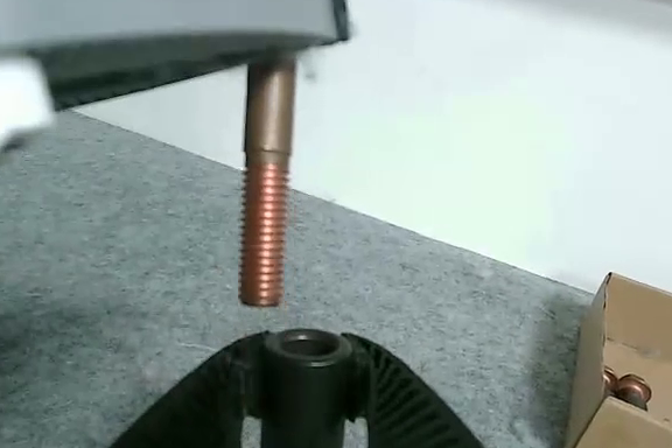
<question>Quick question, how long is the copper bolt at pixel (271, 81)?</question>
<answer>2.0 inches</answer>
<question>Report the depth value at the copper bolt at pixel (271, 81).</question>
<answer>4.4 inches</answer>
